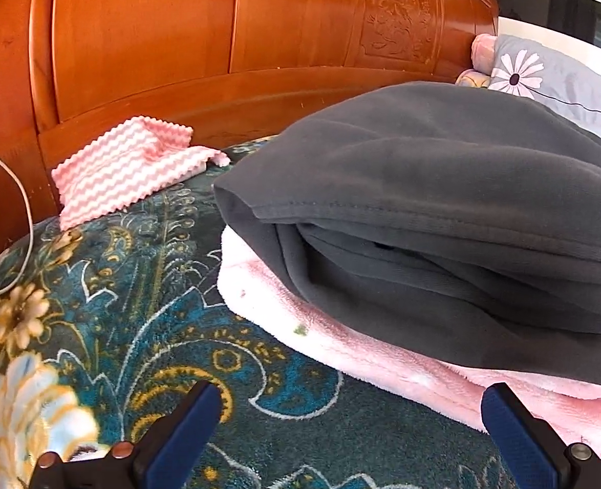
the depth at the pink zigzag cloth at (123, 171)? 33.2 centimeters.
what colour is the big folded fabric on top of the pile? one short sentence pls It's dark grey.
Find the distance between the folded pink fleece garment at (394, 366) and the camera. 13.4 centimeters.
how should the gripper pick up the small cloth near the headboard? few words pinch a raised fold, lift gently
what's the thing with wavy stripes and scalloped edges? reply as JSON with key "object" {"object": "cloth"}
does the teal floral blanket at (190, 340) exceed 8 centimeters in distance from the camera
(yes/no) Yes.
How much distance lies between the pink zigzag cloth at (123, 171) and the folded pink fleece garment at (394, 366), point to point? 35.8 centimeters.
